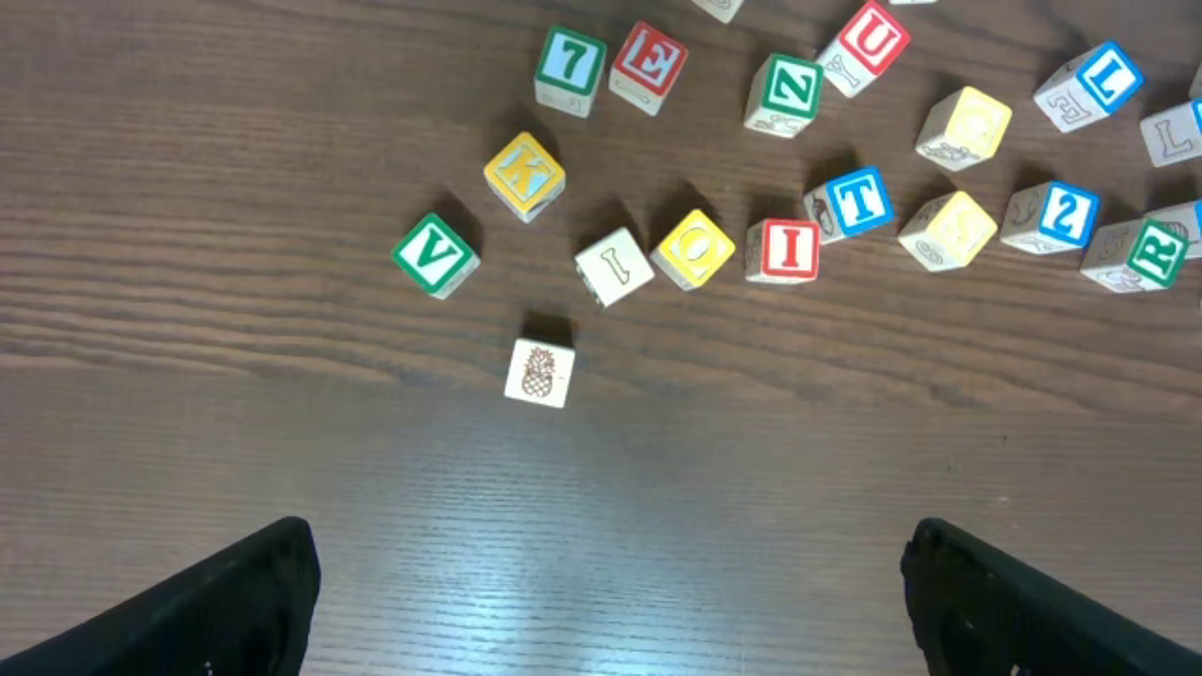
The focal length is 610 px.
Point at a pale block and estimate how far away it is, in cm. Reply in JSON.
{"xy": [539, 365], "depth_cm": 30.4}
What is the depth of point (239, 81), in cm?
32.2
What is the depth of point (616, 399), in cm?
33.7
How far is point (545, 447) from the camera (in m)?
0.334
